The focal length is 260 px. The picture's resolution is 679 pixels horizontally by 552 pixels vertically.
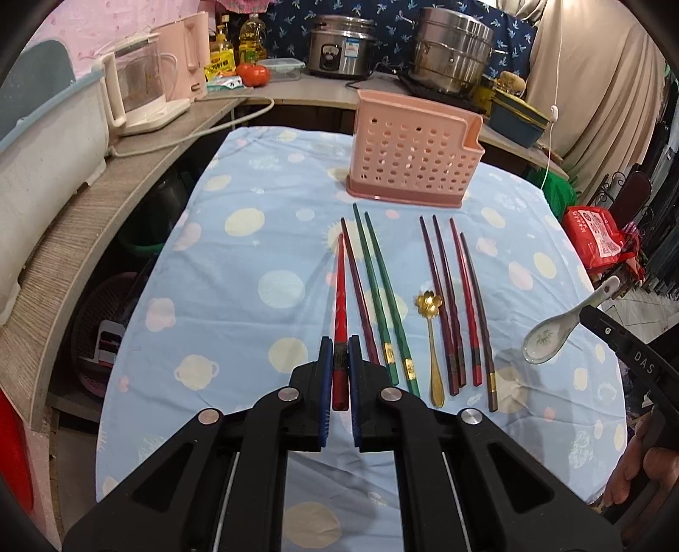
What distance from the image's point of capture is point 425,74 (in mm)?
653

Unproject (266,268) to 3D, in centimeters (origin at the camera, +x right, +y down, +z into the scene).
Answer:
(-7.9, -0.7, 27.4)

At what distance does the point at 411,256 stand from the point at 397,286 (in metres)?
0.051

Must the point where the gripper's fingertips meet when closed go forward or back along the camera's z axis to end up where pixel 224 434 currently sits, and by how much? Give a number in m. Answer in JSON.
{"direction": "back", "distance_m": 0.073}

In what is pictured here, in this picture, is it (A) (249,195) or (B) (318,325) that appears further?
(A) (249,195)

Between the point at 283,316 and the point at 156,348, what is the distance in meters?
0.137

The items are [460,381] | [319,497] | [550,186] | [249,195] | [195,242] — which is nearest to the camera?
[319,497]

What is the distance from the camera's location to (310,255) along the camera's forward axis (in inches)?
11.44

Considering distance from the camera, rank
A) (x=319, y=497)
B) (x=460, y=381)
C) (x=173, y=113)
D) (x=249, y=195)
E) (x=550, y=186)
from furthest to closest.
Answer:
(x=550, y=186) → (x=173, y=113) → (x=249, y=195) → (x=460, y=381) → (x=319, y=497)

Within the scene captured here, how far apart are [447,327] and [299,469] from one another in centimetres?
19.3

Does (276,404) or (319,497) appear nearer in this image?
(276,404)

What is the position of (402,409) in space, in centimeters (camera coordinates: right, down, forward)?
(1.8, 3.8, 6.6)

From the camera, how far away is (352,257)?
0.294 m

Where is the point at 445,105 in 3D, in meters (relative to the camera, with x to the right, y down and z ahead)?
(0.153, -0.244, 0.296)

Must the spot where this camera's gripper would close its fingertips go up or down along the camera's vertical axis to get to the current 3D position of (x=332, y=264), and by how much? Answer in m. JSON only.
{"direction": "up", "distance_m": 0.047}

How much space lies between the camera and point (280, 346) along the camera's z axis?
0.738 ft

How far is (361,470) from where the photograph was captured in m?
0.166

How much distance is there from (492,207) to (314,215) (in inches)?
12.45

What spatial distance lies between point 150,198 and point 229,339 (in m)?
0.451

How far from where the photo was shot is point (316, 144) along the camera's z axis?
455mm

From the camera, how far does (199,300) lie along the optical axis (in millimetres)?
242

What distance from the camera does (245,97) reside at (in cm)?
48.0

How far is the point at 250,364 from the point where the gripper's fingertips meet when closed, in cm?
12.1

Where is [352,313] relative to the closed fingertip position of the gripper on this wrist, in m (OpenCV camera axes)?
(0.013, 0.002, 0.123)

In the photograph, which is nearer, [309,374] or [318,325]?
[309,374]

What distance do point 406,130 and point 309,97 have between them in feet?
1.443

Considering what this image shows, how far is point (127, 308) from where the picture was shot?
45.6cm
